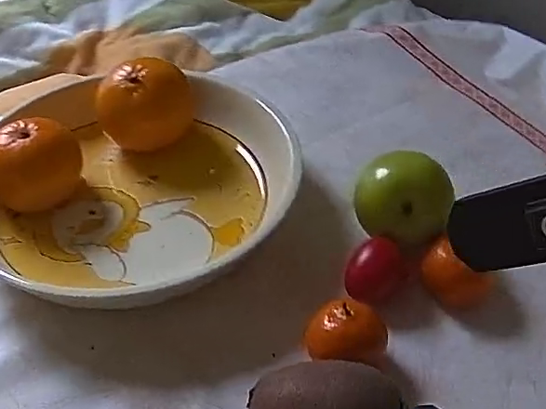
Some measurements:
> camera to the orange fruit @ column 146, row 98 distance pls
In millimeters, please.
404
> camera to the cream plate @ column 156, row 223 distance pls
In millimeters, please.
391
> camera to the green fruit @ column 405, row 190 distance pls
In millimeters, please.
341
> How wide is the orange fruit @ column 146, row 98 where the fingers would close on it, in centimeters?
5.9
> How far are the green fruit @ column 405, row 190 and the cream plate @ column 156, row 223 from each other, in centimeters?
13.8
